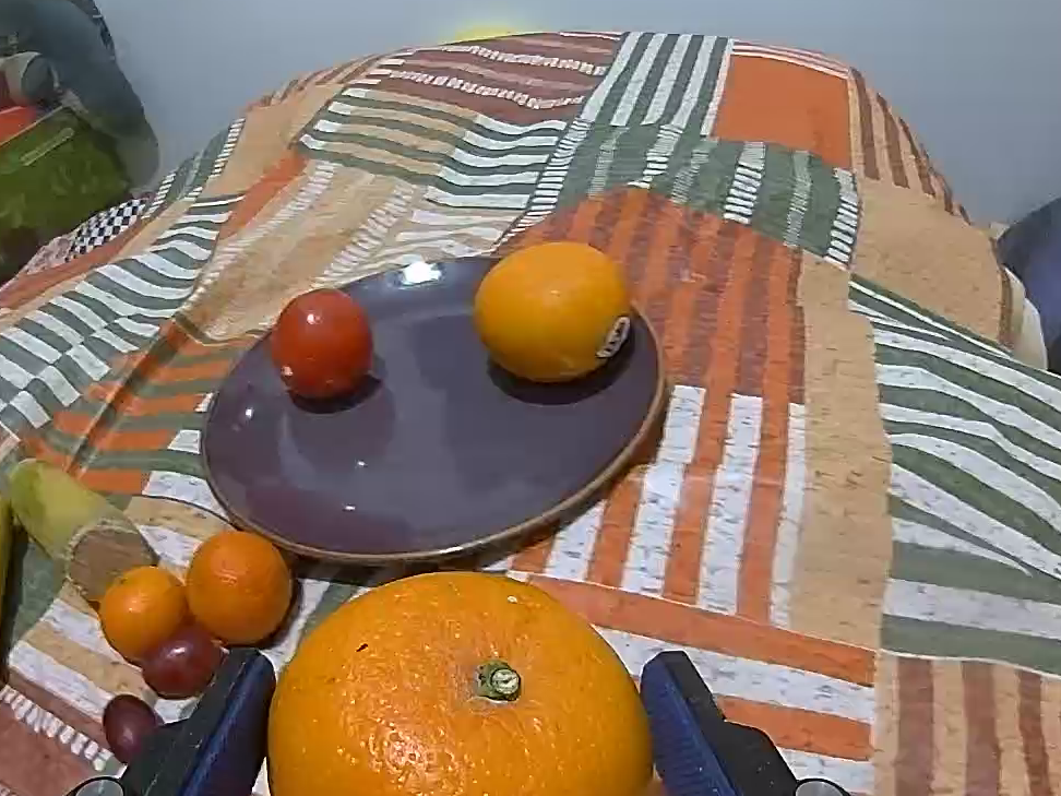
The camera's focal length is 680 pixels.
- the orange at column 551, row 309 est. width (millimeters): 62
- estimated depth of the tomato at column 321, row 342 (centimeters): 27.1
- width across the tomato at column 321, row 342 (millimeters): 44
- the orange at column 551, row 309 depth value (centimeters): 24.4
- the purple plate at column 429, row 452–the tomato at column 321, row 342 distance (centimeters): 6.6
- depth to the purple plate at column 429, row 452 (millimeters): 259
